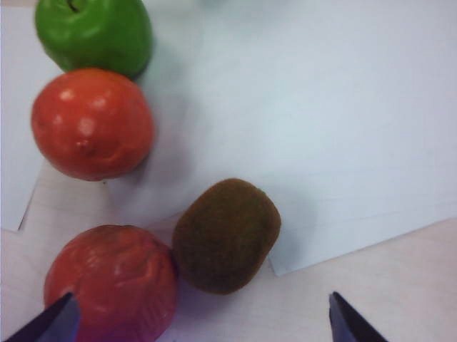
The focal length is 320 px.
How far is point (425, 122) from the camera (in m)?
0.224
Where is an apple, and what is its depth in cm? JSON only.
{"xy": [96, 32], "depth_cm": 21.6}
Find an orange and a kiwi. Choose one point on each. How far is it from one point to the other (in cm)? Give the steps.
Orange: at (111, 281), depth ≈ 17.0 cm
Kiwi: at (226, 235), depth ≈ 18.3 cm
Gap across the image ≈ 6.3 cm
Depth gap = 18.3 − 17.0 = 1.3 cm
Total distance = √(gap across the image² + depth gap²) = √(6.3² + 1.3²) = 6.4 cm
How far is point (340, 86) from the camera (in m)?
0.243
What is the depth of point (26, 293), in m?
0.256
